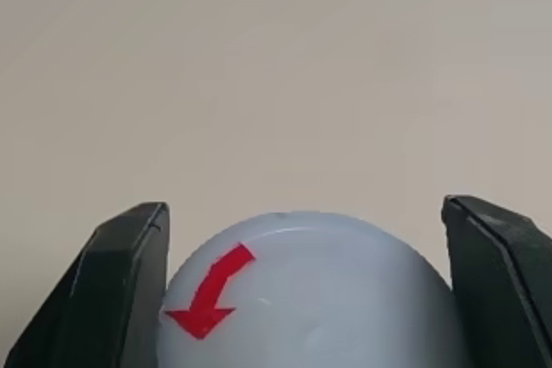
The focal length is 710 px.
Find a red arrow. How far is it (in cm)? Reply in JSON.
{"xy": [200, 318], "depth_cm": 10.8}
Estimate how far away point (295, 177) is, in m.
0.36
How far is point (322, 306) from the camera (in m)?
0.11
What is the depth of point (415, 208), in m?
0.34
